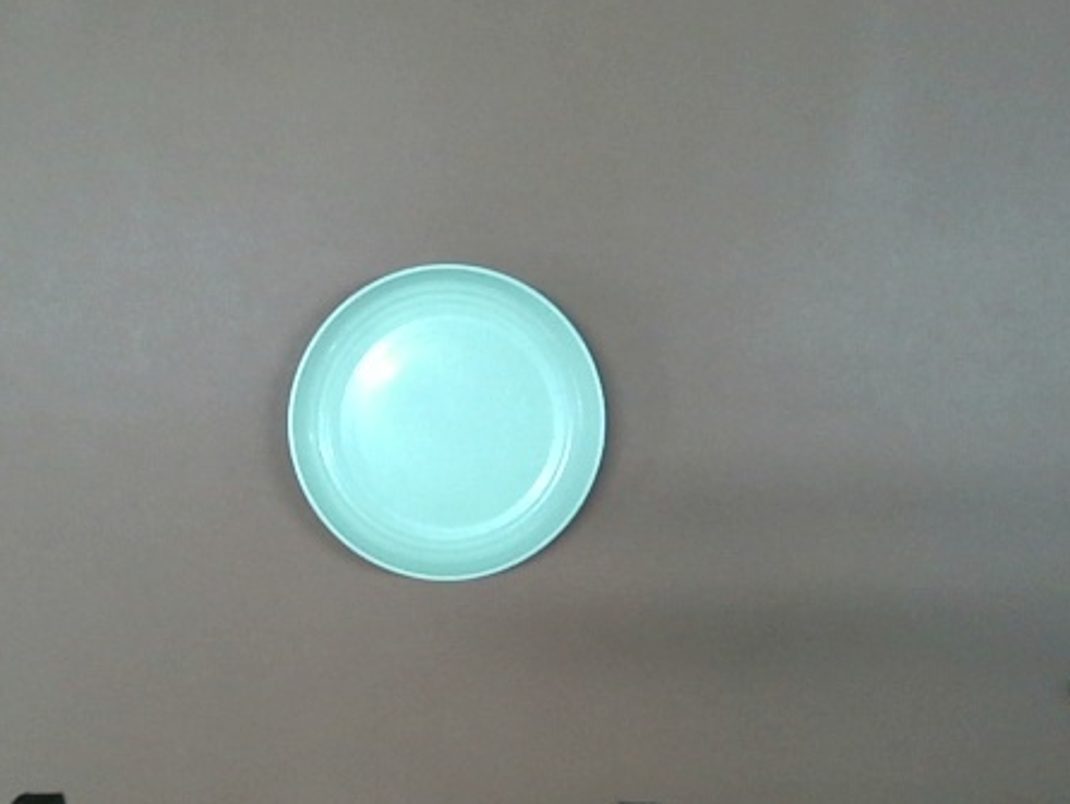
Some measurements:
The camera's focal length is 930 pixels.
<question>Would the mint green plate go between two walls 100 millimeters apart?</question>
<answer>nope</answer>
